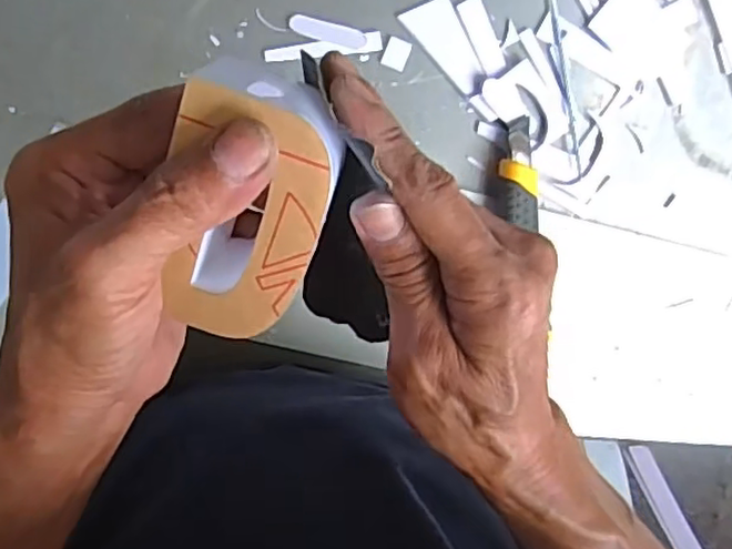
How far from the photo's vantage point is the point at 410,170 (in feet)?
0.757

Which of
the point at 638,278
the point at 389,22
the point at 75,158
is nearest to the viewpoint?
the point at 75,158

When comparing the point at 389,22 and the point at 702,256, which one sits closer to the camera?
the point at 389,22

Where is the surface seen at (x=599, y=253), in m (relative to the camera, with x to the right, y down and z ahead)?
(0.169, -0.017, 0.531)

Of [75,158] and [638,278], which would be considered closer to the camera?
[75,158]

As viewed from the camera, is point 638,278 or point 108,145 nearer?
point 108,145

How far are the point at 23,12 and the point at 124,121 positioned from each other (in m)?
0.275

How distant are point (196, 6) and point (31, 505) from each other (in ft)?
1.092

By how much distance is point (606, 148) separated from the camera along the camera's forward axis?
1.705 ft

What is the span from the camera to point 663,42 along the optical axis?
50.9 centimetres

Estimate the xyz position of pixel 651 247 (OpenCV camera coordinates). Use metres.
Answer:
(0.209, -0.021, 0.537)

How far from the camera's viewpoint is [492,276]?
232 mm

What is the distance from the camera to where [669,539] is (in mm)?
1343

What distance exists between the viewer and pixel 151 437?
33.2cm

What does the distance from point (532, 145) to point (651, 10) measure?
0.125m

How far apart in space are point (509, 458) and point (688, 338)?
1.143 feet

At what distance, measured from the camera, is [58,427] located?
0.755 feet

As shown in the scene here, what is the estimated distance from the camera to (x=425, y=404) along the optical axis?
0.832 feet

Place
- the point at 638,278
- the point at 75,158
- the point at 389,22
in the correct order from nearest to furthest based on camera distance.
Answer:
the point at 75,158, the point at 389,22, the point at 638,278

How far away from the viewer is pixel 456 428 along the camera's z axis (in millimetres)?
258

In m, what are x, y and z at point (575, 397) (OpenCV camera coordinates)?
(0.155, 0.091, 0.551)

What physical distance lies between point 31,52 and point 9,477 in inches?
12.50
